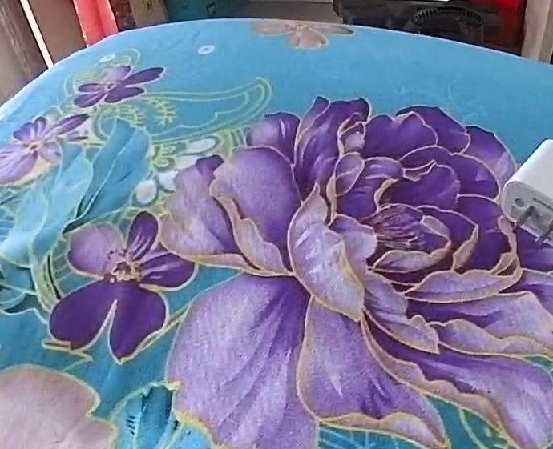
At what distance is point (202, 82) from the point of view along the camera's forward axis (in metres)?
0.324

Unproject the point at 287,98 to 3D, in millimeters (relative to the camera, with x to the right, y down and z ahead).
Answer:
(5, -78, 295)

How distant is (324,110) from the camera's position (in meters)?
0.281

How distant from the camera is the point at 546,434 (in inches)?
5.44

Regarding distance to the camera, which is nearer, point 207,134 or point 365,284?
point 365,284

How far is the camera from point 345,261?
199 millimetres

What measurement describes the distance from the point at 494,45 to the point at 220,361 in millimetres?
1292

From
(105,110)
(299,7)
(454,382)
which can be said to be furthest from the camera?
(299,7)

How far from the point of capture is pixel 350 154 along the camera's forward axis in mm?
250

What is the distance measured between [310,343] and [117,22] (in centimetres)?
122.2

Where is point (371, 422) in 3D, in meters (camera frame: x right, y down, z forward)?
(0.031, 0.065, 0.151)

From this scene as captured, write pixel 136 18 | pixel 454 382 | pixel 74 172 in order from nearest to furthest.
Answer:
pixel 454 382, pixel 74 172, pixel 136 18

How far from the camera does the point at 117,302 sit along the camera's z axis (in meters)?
0.199

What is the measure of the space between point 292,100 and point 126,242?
0.133m

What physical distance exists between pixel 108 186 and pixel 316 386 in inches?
6.23

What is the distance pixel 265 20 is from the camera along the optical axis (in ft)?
1.287

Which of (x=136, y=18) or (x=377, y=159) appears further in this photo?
(x=136, y=18)

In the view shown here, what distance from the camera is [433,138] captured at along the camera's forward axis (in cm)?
25.4

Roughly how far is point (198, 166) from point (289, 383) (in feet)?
0.435

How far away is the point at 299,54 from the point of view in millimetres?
335

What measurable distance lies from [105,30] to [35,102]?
3.186 feet

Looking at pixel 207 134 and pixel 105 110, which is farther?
pixel 105 110

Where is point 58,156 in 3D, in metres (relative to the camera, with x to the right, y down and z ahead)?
(-0.135, -0.050, 0.287)
